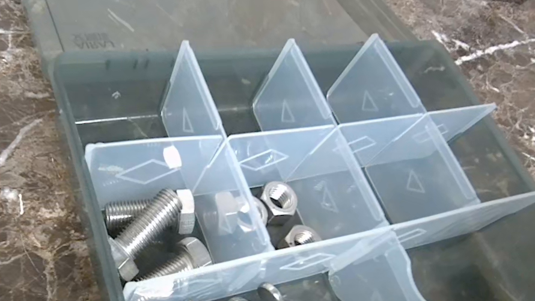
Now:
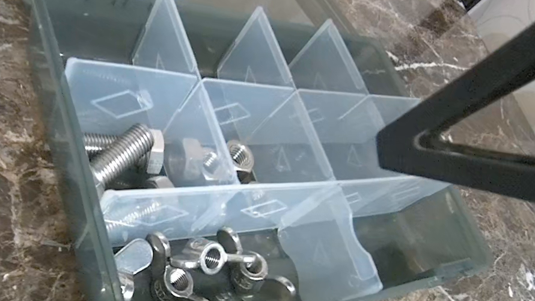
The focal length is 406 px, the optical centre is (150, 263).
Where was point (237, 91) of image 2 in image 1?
[269, 139]
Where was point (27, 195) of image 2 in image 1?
[61, 271]
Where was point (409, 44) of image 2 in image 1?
[482, 26]
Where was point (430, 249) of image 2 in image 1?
[518, 274]
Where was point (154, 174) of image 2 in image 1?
[186, 235]
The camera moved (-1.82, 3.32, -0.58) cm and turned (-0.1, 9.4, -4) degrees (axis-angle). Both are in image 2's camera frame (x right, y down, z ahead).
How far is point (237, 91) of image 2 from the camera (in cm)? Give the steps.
In image 1: (269, 139)
Lens distortion: small, but non-square pixels can throw off triangulation
Estimated depth ≈ 23.4 cm
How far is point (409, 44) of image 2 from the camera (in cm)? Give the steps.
In image 1: (482, 26)
Lens distortion: small, but non-square pixels can throw off triangulation
Estimated depth ≈ 49.4 cm
